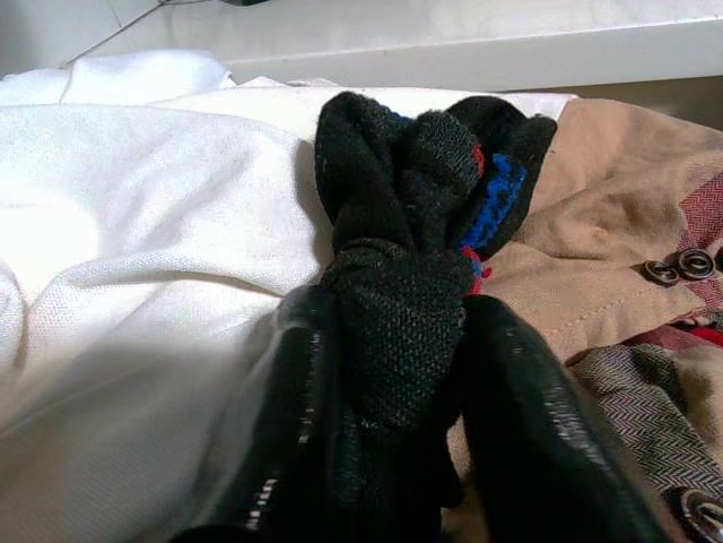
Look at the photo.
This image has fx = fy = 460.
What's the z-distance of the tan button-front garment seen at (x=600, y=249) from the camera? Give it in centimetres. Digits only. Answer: 15.0
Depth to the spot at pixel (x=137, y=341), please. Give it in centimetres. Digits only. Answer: 10.2
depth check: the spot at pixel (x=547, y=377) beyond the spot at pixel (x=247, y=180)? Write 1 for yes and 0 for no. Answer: 0
